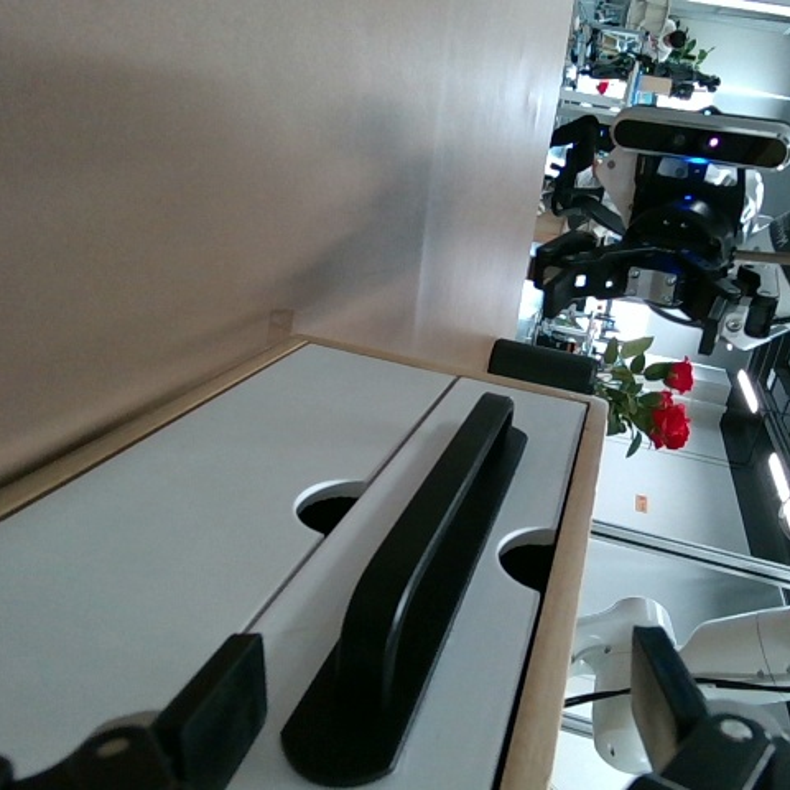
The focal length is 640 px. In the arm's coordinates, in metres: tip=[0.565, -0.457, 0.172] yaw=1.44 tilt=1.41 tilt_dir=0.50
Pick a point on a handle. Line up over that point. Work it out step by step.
Handle: pixel (346, 728)
Where the gripper would land: (399, 628)
Gap right in the picture ≈ -0.026 m
Gap up in the picture ≈ -0.005 m
Picture right, in the arm's axes = (cos(yaw), sin(yaw)) = (cos(1.44), sin(1.44)) = (0.130, 0.991)
Picture up, in the arm's axes = (-sin(yaw), cos(yaw)) = (-0.991, 0.130)
Move = gap right · picture right + gap up · picture up = -0.026 · (0.130, 0.991) + (-0.005) · (-0.991, 0.130) = (0.002, -0.026) m
New position = tip + move = (0.565, -0.457) + (0.002, -0.026) = (0.567, -0.483) m
Distance to move = √(0.002² + (-0.026)²) = 0.026 m
Lined up before the move (within 0.02 m)? 0.026 ≥ 0.02, so no
